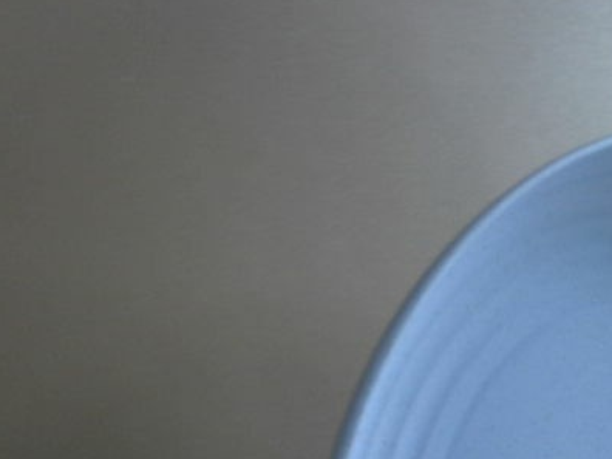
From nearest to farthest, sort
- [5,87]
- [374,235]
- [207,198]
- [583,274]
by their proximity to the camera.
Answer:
[583,274]
[5,87]
[207,198]
[374,235]

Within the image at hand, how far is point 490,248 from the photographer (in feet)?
0.575

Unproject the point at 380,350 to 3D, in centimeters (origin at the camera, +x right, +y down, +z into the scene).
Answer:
(1.8, 2.8, 17.0)

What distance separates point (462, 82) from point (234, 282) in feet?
0.430

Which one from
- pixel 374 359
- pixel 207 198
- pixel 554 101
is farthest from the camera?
pixel 554 101

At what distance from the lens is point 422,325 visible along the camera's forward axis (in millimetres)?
169

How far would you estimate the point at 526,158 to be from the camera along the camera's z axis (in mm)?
325

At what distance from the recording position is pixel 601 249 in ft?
0.639

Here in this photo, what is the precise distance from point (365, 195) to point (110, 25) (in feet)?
0.376

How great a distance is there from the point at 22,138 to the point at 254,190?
8.3 centimetres

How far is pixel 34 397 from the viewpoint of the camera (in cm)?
22.7

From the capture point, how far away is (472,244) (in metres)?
0.172

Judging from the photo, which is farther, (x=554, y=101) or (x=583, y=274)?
(x=554, y=101)

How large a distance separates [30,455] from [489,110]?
22.6 cm

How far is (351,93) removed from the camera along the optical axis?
0.283 metres

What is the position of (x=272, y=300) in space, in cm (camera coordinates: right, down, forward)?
(-1.2, 2.7, 26.7)

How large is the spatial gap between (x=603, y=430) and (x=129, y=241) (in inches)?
6.08

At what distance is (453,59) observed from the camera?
1.003 feet

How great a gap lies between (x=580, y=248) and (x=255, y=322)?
0.119m

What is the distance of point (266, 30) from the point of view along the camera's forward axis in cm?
26.5

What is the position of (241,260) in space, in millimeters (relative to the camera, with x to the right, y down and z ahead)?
(-23, 11, 261)

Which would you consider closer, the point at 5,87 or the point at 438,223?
the point at 5,87
